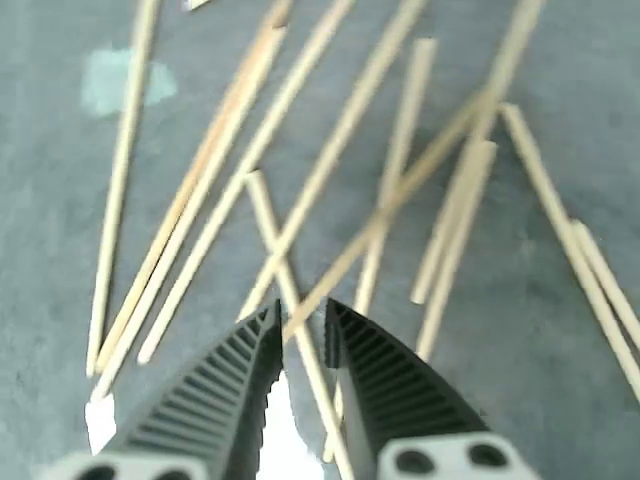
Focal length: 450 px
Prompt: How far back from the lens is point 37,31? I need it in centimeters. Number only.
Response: 21.1

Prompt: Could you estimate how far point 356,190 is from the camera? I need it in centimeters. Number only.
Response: 20.4

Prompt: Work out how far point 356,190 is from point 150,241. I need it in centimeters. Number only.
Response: 9.9

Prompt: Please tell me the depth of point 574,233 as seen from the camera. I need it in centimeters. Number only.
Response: 19.7

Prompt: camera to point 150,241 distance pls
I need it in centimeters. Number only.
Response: 21.1

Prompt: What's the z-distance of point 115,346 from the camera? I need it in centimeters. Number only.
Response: 21.2

